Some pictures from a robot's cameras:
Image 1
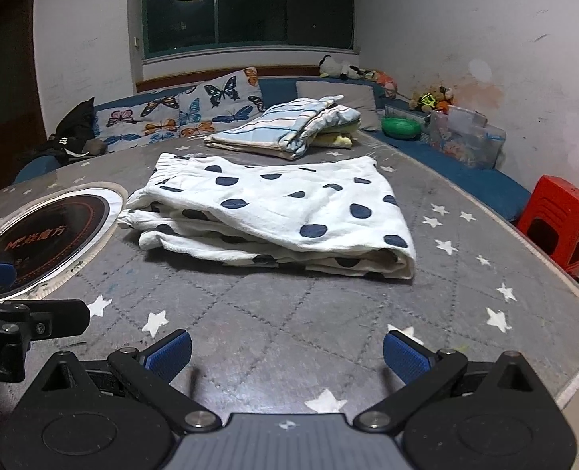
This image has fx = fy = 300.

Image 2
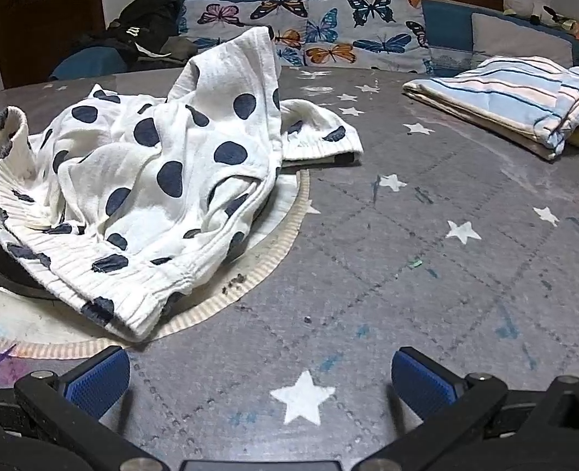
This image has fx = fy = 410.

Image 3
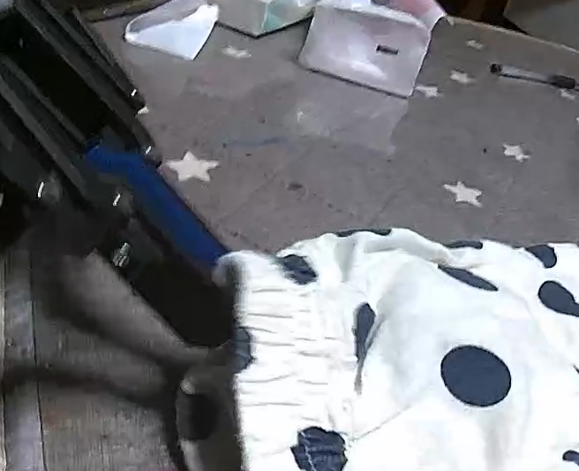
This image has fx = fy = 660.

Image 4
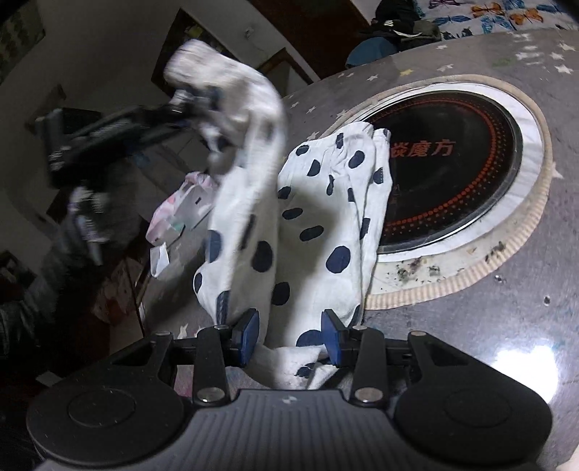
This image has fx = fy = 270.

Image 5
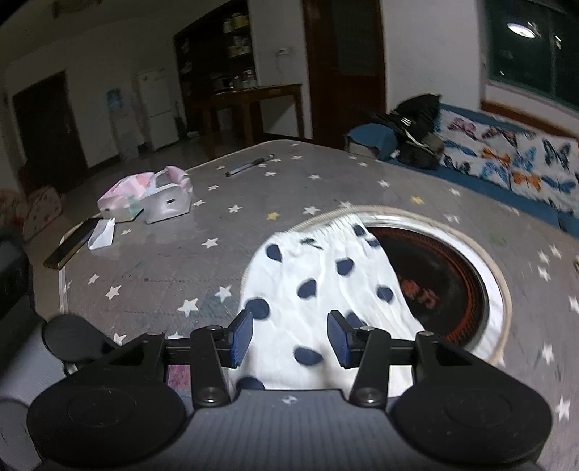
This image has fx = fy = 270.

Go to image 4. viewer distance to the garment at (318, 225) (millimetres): 222
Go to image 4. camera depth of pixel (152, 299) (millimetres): 462
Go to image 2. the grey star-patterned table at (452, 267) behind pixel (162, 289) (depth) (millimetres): 41
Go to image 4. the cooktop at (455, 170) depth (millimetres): 180
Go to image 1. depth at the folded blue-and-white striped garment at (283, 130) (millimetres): 461
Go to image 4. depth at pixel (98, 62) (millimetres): 2548
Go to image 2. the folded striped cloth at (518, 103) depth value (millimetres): 368
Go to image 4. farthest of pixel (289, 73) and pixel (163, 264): pixel (289, 73)
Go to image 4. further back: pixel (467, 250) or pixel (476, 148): pixel (476, 148)
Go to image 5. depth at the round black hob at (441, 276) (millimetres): 291
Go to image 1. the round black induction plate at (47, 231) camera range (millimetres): 302
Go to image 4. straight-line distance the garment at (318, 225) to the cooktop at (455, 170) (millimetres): 125
